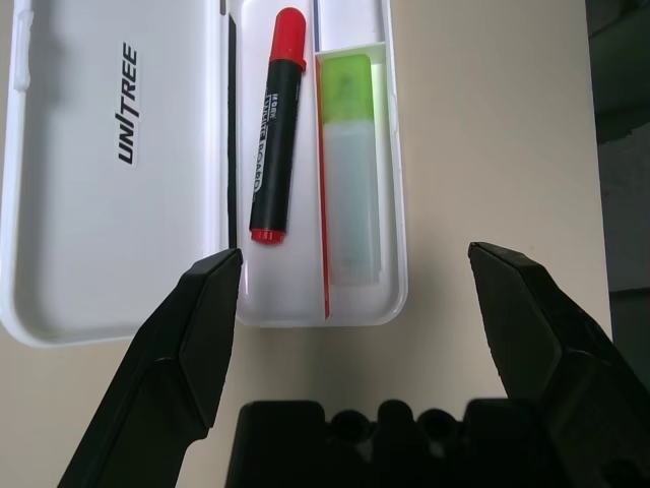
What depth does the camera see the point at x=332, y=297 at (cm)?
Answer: 18.7 centimetres
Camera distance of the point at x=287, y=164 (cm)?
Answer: 19.3 centimetres
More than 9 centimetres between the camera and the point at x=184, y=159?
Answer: Yes
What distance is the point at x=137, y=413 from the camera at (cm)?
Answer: 7.0 centimetres
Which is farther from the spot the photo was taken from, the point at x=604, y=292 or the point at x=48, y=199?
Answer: The point at x=604, y=292
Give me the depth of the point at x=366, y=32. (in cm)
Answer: 20.7 centimetres
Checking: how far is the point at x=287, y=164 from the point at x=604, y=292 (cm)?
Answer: 15.2 centimetres
